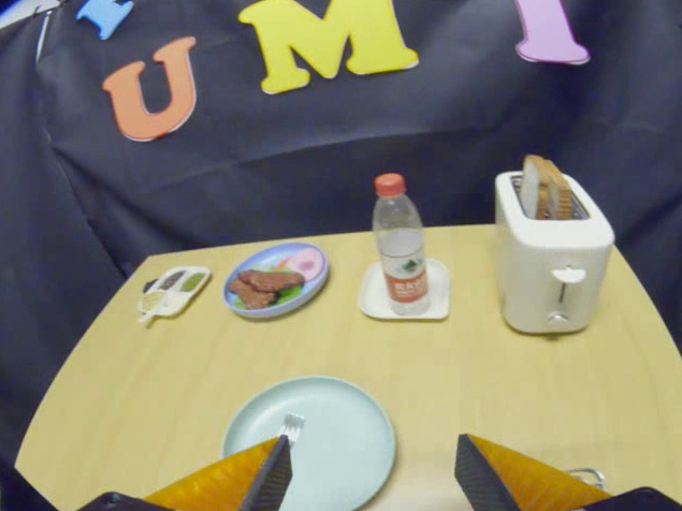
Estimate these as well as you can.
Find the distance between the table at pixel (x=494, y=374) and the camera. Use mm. 365
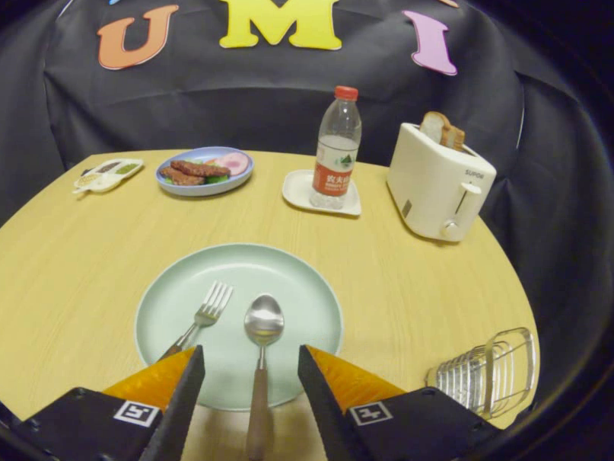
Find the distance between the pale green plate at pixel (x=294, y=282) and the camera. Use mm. 273
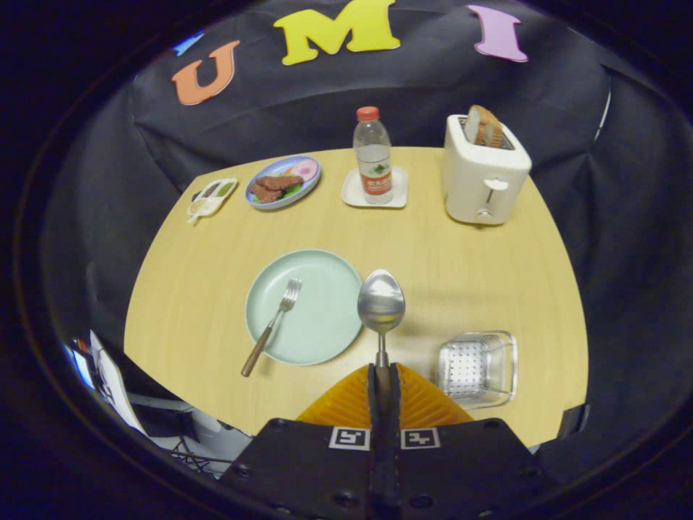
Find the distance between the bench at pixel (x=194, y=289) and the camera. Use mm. 437
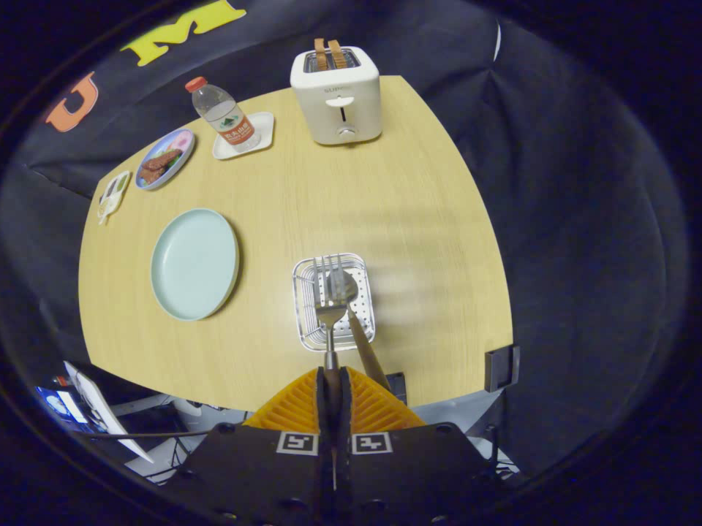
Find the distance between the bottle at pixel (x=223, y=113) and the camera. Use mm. 260
